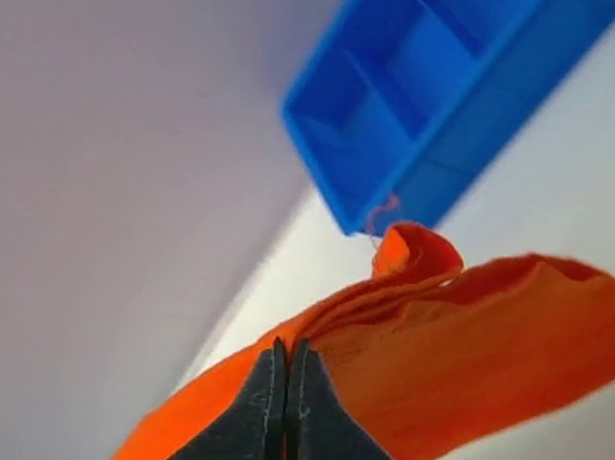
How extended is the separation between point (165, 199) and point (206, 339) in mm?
241

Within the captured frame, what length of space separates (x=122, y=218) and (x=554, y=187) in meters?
0.43

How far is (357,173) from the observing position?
0.66 meters

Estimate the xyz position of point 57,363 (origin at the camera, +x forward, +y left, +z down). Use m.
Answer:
(0.813, 0.304, 0.163)

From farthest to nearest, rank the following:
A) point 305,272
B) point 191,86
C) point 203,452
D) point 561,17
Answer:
1. point 305,272
2. point 191,86
3. point 561,17
4. point 203,452

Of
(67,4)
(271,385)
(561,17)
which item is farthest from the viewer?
(67,4)

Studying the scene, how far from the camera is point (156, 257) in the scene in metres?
0.77

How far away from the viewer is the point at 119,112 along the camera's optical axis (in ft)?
2.11

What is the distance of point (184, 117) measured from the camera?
672 mm

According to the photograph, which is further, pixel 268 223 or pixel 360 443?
pixel 268 223

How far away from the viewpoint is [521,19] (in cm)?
48.3

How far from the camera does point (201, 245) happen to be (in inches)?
30.78

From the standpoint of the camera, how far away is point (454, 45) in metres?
0.63

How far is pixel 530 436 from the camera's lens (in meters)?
0.49

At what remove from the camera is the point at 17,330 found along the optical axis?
75.7 cm

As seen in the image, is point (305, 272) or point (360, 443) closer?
point (360, 443)

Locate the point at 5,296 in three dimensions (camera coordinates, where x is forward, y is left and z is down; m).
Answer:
(0.722, 0.323, 0.072)

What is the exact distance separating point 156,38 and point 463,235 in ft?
1.06

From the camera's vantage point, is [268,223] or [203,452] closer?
[203,452]

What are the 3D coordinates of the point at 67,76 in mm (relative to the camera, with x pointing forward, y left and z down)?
(602, 210, -134)

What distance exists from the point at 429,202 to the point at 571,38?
0.561 ft

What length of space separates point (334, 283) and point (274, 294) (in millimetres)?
107

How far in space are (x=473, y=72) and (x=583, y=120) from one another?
9.5 cm
